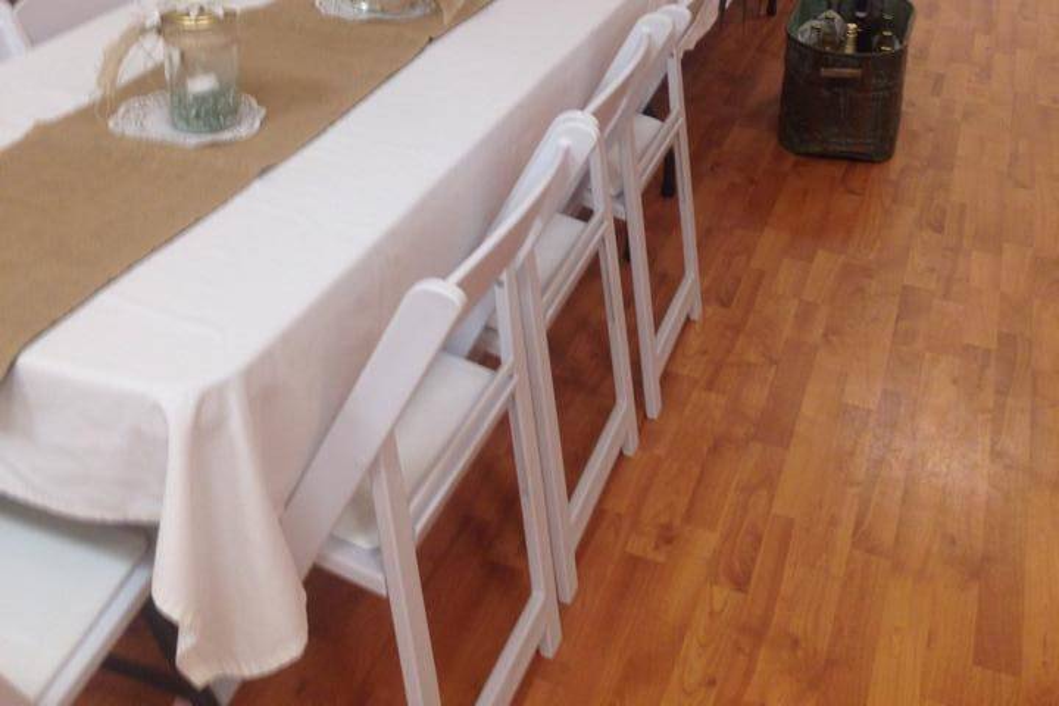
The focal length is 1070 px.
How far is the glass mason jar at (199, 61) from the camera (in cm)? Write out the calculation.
Edges: (195, 3), (205, 135)
Real span ≈ 15.9 cm
Span in pixels = √((205 - 195)² + (135 - 3)²) = 132 px
Distance = focal length · real span / span in pixels = 1070 · 15.9 / 132 = 128.9 cm
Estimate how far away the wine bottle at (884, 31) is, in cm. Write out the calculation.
Edges: (885, 14), (885, 52)
Real span ≈ 9.9 cm
Span in pixels = 52 - 14 = 38 px
Distance = focal length · real span / span in pixels = 1070 · 9.9 / 38 = 278.8 cm
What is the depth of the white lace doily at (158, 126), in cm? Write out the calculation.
Edges: (108, 116), (262, 123)
Real span ≈ 19.4 cm
Span in pixels = √((262 - 108)² + (123 - 116)²) = 154 px
Distance = focal length · real span / span in pixels = 1070 · 19.4 / 154 = 134.8 cm
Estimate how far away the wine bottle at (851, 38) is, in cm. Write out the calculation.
Edges: (852, 22), (849, 54)
Real span ≈ 8.4 cm
Span in pixels = √((852 - 849)² + (54 - 22)²) = 32 px
Distance = focal length · real span / span in pixels = 1070 · 8.4 / 32 = 280.9 cm
